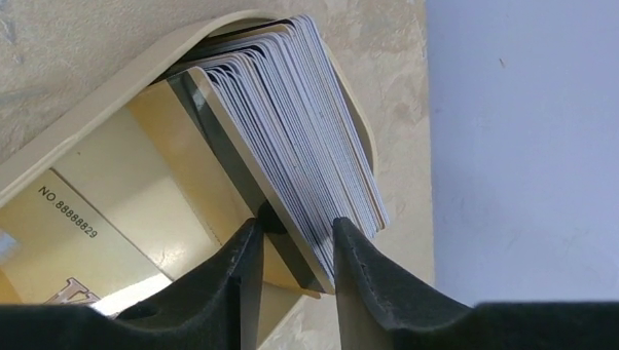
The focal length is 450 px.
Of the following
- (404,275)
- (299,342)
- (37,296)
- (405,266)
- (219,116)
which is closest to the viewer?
(404,275)

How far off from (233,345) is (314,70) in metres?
0.088

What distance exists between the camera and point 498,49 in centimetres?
25.6

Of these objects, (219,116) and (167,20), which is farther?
(167,20)

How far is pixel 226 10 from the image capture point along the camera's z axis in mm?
178

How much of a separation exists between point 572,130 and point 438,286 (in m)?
0.154

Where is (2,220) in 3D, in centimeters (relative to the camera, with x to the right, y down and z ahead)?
(-9.9, 1.5, 14.1)

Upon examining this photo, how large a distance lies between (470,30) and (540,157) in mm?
84

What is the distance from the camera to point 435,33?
28.3cm

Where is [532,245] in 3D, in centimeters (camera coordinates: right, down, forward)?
(13.5, 4.3, 27.1)

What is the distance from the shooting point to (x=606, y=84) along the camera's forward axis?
0.219 m

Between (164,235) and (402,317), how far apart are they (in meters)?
0.129

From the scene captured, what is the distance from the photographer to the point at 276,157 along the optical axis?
0.436 feet

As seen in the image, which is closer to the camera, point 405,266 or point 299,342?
point 299,342

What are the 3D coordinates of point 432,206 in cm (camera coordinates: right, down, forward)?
(7.9, 2.1, 29.0)

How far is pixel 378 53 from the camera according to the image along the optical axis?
23.4 cm

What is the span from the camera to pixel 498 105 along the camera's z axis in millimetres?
264

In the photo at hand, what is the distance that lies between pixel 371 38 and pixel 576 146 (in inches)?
4.81

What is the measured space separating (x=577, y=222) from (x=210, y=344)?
0.806 ft

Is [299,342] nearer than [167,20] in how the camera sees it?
No

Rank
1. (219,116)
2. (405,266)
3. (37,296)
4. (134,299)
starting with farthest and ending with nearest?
(405,266)
(134,299)
(37,296)
(219,116)

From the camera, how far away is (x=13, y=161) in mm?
134

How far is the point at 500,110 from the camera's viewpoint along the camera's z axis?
26.5 cm
